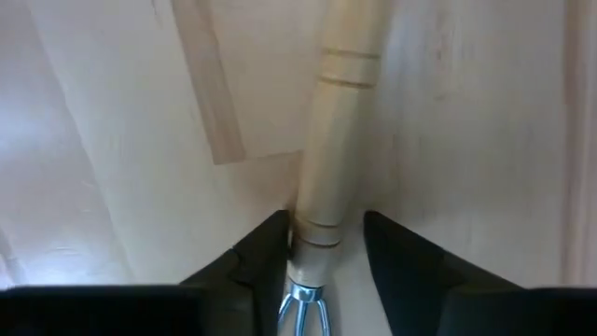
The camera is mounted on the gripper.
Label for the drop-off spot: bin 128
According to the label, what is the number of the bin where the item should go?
The item should go in bin 128.
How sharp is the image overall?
Soft and somewhat blurry
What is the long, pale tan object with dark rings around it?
It is the wooden handle of a tool.
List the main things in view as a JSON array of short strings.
["tool with a wooden handle and metal prongs", "black gripper fingers", "pale surface"]
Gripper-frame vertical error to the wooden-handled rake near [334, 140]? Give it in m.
Move 0.036 meters up.
